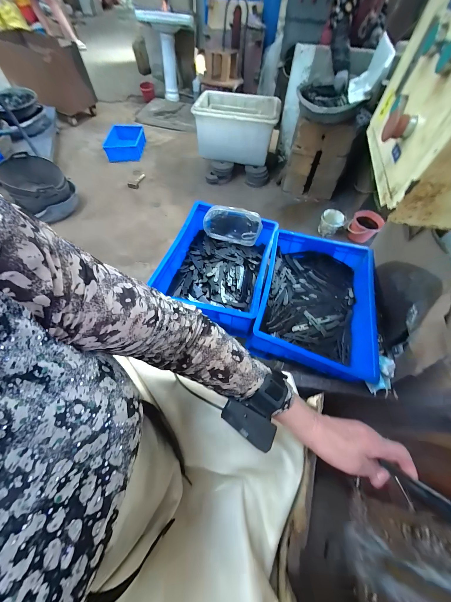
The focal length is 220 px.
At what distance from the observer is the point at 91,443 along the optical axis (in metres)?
0.171

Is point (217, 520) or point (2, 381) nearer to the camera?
point (2, 381)

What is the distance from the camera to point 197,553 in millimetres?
328

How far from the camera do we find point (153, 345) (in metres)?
0.238

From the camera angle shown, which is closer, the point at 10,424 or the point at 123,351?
the point at 10,424

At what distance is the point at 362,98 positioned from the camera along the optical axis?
1396 millimetres

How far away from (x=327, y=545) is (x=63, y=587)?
430mm

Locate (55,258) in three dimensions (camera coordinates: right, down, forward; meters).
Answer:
(-0.126, -0.031, 0.160)

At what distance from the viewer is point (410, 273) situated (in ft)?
1.672

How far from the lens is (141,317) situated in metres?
0.214

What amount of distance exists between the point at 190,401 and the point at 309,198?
6.848ft

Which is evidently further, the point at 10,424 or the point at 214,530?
the point at 214,530

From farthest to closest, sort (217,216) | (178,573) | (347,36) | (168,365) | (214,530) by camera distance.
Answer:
(347,36), (217,216), (214,530), (178,573), (168,365)

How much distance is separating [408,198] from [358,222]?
1676 mm

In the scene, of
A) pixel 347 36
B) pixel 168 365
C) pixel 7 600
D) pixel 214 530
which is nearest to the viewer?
pixel 7 600

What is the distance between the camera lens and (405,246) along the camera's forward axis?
1.692 feet

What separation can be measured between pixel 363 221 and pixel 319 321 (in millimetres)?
1509

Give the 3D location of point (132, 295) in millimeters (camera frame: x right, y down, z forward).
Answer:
(-90, -6, 211)

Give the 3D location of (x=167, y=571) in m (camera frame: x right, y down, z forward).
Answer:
(-0.084, 0.390, 0.312)

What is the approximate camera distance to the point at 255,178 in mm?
2057

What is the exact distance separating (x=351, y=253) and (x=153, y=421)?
0.717 m

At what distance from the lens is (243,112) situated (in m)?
1.649

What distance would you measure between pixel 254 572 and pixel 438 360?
442 mm
